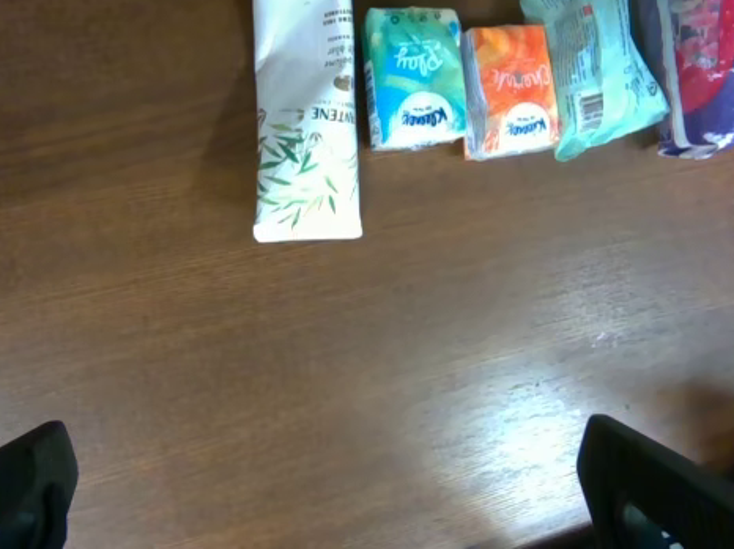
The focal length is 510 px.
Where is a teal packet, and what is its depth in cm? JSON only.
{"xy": [415, 82], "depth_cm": 28.4}
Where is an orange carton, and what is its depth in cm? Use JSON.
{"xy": [512, 126], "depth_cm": 29.8}
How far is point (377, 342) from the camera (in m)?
0.33
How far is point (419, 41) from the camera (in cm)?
28.2
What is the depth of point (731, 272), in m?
0.38
